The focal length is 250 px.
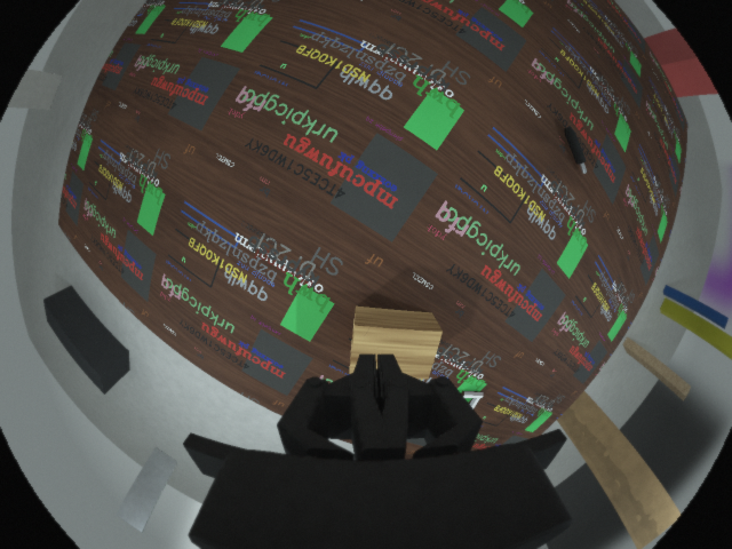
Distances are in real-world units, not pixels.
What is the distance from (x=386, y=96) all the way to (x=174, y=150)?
178 mm

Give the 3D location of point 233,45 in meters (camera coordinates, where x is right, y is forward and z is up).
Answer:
(-0.110, 0.120, 0.191)

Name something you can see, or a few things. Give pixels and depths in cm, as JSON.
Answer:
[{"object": "plug", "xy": [575, 148], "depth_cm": 14.0}, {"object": "block", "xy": [397, 337], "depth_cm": 16.3}, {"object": "hex key", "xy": [474, 395], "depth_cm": 21.4}]

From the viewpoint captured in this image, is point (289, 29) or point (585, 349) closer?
point (289, 29)

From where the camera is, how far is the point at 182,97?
0.131 metres

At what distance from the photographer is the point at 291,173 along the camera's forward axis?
0.519 ft

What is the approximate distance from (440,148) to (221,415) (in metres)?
1.666

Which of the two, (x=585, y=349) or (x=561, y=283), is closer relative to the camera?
(x=561, y=283)

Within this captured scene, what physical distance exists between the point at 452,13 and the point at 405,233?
0.206 m

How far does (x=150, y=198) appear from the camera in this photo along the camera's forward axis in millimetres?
156

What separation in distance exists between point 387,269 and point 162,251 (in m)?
0.202

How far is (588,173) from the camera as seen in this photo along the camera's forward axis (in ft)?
0.506

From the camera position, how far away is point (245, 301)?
0.611 feet

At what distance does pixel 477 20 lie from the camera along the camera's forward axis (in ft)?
0.375

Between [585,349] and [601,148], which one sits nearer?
[601,148]

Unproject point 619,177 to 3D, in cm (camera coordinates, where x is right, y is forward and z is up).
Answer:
(28.0, 15.3, 10.7)

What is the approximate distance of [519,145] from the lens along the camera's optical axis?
15.1 cm

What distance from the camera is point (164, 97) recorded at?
128mm
